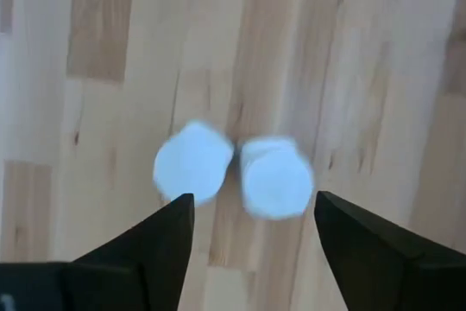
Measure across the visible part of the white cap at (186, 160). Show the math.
Actual span ~ 3.8 cm
Opposite edges: (161, 147), (223, 181)
Apparent span = sqrt((223 - 161)**2 + (181 - 147)**2) = 71 px
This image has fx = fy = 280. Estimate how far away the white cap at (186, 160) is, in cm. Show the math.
Distance = focal length * actual span / apparent span = 280 * 3.8 / 71 = 15.0 cm
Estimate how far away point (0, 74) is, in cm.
22.0
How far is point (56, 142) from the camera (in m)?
0.23
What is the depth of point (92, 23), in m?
0.22
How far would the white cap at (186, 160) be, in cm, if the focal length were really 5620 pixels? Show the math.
Distance = focal length * actual span / apparent span = 5620 * 3.8 / 71 = 300.8 cm
